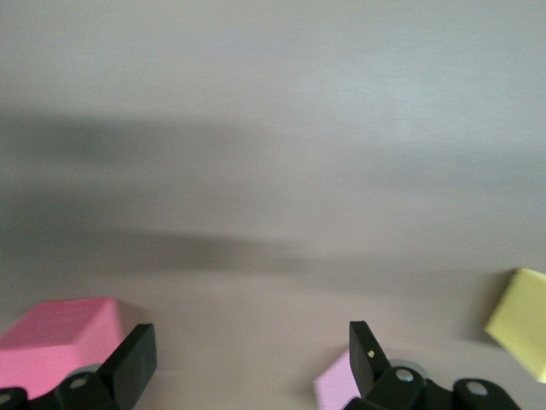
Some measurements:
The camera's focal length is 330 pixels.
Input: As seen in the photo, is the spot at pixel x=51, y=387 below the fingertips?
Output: yes
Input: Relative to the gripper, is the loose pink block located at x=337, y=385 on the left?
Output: no
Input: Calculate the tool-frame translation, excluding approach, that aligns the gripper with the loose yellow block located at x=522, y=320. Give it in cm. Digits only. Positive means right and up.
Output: [20.9, -4.3]
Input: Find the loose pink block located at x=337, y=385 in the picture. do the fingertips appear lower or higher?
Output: higher
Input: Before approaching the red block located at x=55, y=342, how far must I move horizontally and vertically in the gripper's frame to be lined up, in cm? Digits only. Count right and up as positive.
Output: [-13.1, -3.4]
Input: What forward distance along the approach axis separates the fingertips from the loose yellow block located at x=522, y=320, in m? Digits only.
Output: 0.091
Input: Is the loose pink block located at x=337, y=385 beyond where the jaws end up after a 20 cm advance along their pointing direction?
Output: no
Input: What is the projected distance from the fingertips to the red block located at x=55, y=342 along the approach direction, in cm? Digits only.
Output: 4.6
